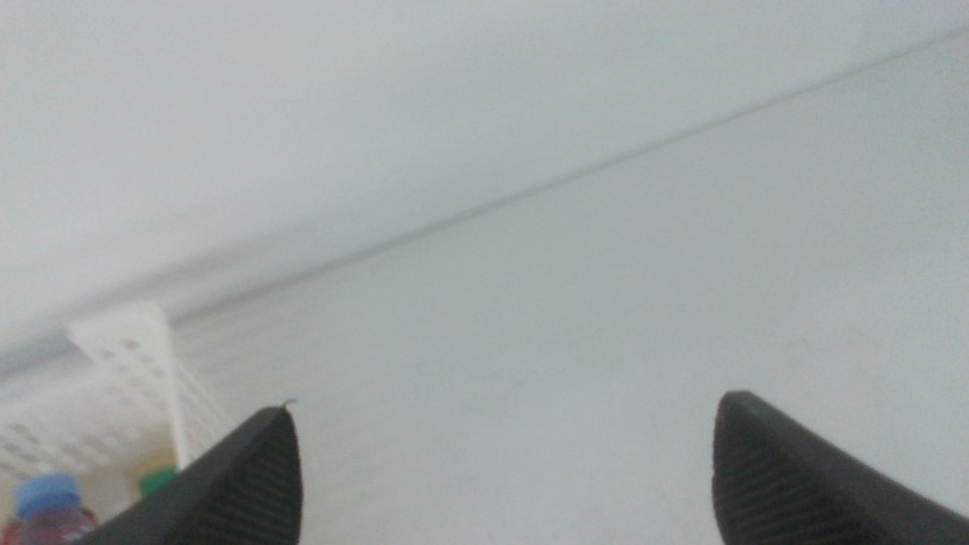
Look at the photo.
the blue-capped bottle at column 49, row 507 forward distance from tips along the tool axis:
216 mm
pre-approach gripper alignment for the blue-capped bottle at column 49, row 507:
left by 250 mm, then down by 191 mm
